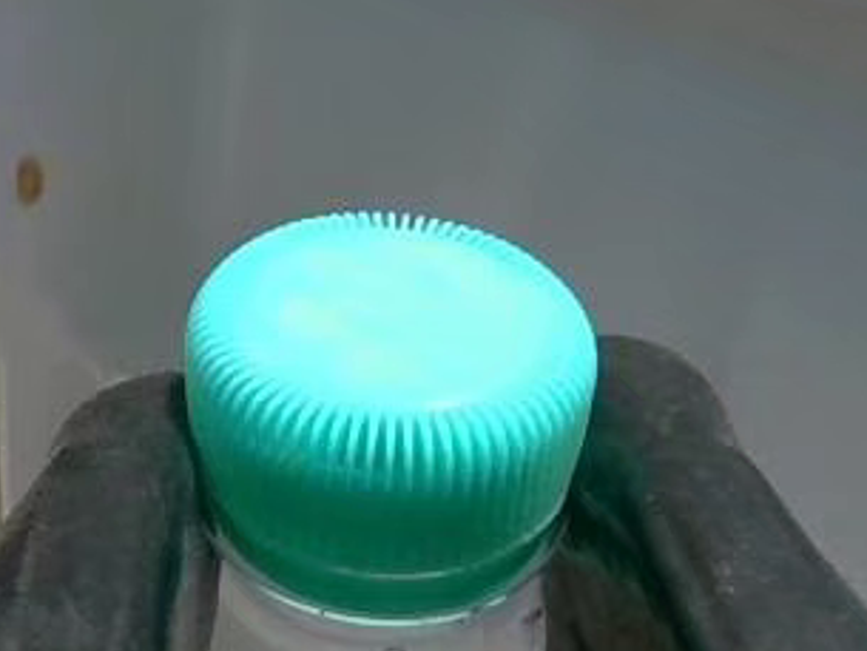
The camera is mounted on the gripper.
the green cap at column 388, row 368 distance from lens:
7.5 cm
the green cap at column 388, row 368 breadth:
2.7 cm
